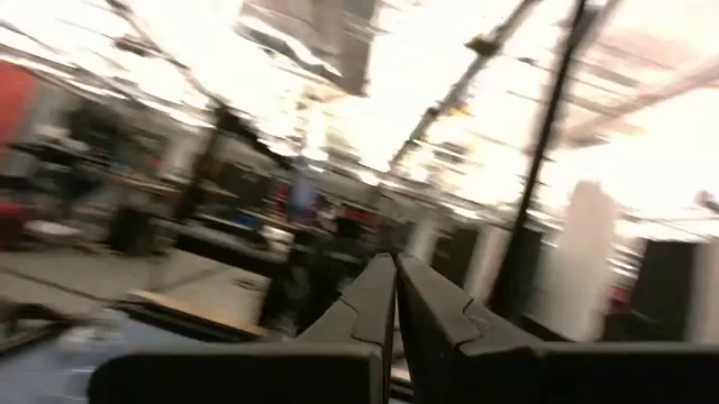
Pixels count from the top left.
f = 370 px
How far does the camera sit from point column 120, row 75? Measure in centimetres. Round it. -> I'd say 403 centimetres.
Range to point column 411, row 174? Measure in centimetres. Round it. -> Point column 411, row 174 sits about 415 centimetres away.
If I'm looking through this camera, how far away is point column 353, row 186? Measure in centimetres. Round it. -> The depth is 422 centimetres.
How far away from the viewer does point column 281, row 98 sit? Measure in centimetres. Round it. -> 409 centimetres, roughly.
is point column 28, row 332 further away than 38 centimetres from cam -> Yes
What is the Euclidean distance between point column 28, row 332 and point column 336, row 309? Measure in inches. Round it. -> Around 25 inches.
